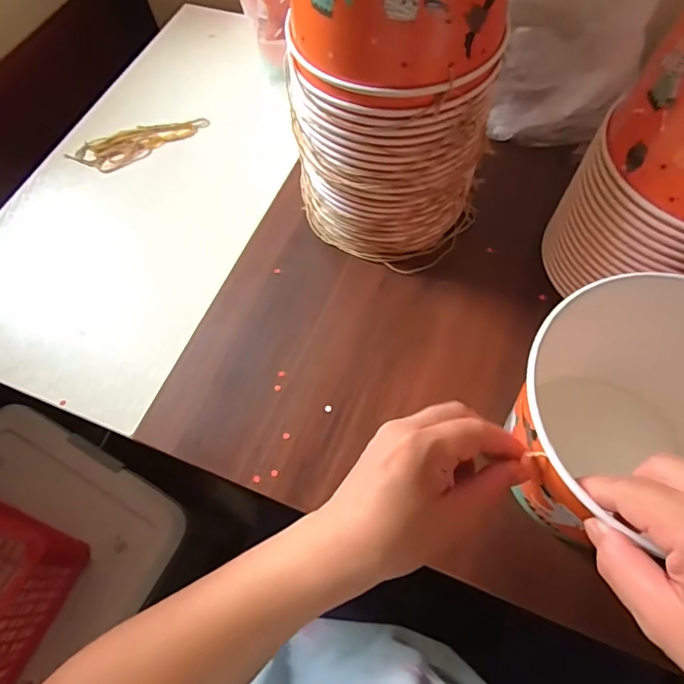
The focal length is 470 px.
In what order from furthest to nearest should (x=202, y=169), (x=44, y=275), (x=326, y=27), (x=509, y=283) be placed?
(x=202, y=169)
(x=44, y=275)
(x=509, y=283)
(x=326, y=27)

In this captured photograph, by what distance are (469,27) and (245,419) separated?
327mm

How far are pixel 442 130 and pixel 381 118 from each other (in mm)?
47

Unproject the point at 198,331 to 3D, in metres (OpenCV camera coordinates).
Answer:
(-0.134, -0.010, 0.444)

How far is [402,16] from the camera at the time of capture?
0.928ft

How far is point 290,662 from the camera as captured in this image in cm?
42.8

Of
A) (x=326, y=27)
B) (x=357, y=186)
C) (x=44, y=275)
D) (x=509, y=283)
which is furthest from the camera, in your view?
(x=44, y=275)

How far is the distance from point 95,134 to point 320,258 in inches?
13.54

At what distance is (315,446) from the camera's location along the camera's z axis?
15.34 inches

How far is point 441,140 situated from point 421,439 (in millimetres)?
228

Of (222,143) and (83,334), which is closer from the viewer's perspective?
(83,334)

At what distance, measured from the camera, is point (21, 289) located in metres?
0.49

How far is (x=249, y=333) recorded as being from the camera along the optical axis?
1.442ft

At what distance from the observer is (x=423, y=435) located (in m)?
0.25

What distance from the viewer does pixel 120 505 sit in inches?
30.19

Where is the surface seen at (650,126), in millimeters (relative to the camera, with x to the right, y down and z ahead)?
(195, -136, 299)

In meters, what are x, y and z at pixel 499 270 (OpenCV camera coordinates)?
(0.151, -0.069, 0.451)

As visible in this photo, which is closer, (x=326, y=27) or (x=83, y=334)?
(x=326, y=27)

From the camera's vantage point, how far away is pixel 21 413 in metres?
0.87

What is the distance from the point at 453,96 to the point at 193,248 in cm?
35.0

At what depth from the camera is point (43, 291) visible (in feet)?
1.59

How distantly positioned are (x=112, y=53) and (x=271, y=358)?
811 mm

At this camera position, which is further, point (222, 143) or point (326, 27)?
point (222, 143)
